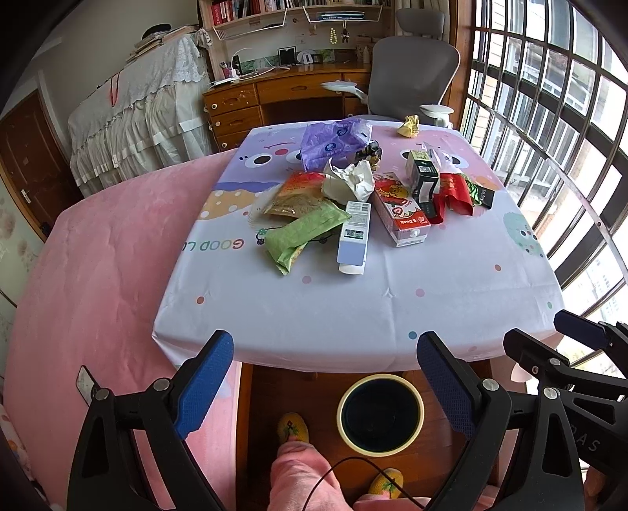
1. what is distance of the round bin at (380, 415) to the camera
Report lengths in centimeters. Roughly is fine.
Maybe 66 cm.
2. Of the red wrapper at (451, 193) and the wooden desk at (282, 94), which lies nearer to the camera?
That's the red wrapper.
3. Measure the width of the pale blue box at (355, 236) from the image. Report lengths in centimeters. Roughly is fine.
Somewhere near 3 cm.
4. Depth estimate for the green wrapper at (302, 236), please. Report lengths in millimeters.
298 mm or so.
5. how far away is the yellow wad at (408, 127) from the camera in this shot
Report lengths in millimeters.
The yellow wad at (408, 127) sits about 500 mm away.
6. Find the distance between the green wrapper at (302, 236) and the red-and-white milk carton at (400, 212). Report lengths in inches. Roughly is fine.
It's about 5 in.
